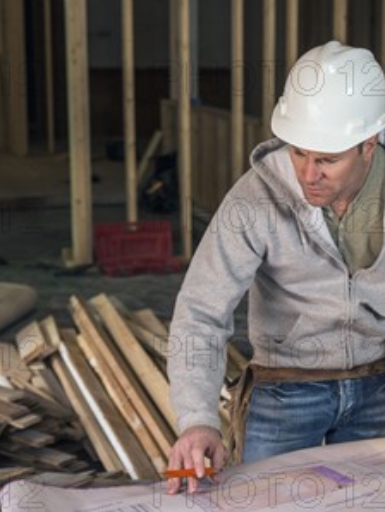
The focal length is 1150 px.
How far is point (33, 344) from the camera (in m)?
5.502
